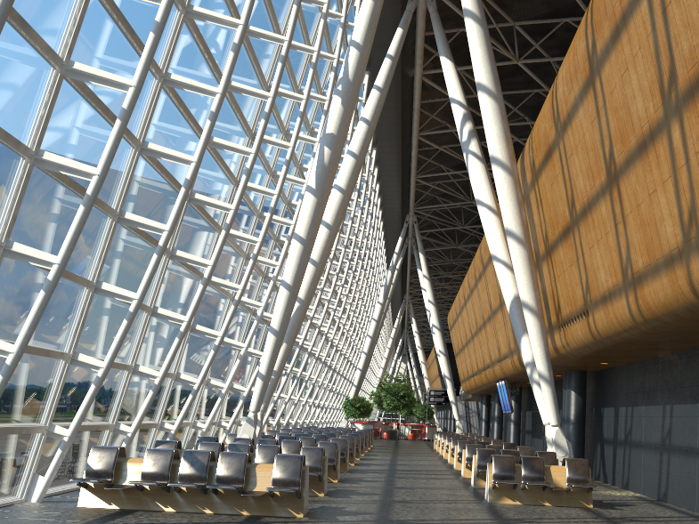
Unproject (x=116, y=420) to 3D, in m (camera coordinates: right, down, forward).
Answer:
(-4.25, 2.89, 14.26)

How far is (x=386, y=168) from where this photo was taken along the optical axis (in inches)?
1606

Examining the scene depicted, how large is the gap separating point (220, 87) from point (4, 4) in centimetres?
565

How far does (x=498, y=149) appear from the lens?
59.9 feet

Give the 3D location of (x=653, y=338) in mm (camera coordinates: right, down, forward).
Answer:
(5238, 1306, 13272)

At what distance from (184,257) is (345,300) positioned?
21.8 m

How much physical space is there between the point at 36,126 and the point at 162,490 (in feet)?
17.0

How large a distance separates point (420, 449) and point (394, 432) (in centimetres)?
1407

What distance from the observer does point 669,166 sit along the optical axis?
9990mm

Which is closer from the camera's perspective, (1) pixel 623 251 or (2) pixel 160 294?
(1) pixel 623 251

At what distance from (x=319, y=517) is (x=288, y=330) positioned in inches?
389

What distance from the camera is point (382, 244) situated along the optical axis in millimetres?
53253

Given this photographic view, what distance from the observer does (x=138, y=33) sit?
37.9ft

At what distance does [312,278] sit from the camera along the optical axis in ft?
69.2

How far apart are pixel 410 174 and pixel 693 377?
3051cm

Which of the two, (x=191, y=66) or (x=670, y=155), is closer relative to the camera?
(x=670, y=155)

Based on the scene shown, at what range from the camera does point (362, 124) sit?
22.9 metres

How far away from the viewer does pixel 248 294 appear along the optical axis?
21962mm

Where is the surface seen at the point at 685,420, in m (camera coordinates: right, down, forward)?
(6.42, 3.00, 14.49)

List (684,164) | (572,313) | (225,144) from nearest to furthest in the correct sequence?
(684,164) < (225,144) < (572,313)

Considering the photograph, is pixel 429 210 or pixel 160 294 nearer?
pixel 160 294

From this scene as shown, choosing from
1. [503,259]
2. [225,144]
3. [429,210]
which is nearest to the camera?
[225,144]

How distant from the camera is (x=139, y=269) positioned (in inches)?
541
